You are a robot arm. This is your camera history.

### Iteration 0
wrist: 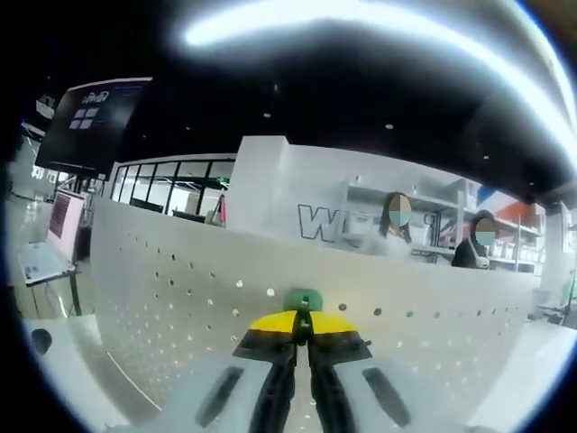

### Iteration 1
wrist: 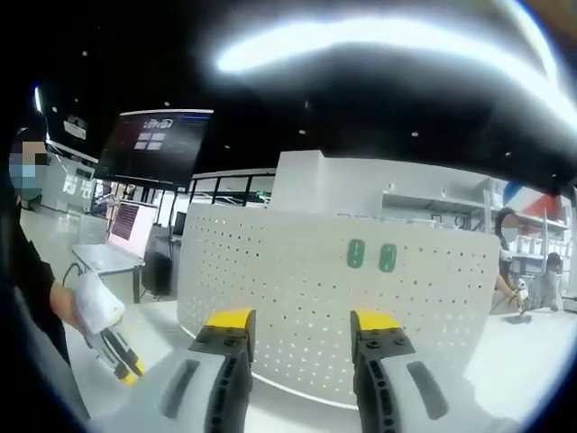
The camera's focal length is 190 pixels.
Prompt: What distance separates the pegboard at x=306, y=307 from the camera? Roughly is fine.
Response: About 30 centimetres.

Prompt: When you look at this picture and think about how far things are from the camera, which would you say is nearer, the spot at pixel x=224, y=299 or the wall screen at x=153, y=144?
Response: The spot at pixel x=224, y=299.

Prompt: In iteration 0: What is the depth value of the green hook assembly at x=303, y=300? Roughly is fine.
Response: About 12 centimetres.

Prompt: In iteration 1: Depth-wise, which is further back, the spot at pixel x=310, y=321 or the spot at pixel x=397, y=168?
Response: The spot at pixel x=397, y=168.

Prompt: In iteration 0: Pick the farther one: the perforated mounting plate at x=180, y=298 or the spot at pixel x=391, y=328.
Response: The perforated mounting plate at x=180, y=298.

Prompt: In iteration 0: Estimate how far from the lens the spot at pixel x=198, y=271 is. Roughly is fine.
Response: About 14 centimetres.

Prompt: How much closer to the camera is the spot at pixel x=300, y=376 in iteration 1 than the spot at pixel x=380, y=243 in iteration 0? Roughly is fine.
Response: 121 centimetres.

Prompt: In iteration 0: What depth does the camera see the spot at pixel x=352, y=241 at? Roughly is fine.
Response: About 192 centimetres.

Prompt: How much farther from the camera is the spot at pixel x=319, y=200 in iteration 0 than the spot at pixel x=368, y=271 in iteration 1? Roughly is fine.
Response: 236 centimetres.

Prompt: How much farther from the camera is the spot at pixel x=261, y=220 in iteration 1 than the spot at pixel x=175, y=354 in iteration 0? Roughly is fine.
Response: 22 centimetres.

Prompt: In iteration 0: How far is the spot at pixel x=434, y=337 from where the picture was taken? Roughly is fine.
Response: About 10 centimetres.

